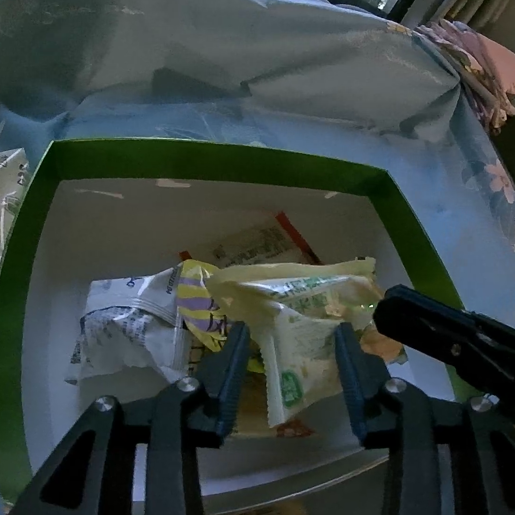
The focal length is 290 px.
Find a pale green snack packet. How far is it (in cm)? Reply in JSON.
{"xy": [293, 306], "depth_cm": 12.2}
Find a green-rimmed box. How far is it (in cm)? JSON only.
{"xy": [126, 161], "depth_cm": 15.9}
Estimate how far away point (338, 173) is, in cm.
22.7
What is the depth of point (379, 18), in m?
0.371
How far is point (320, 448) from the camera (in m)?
0.152
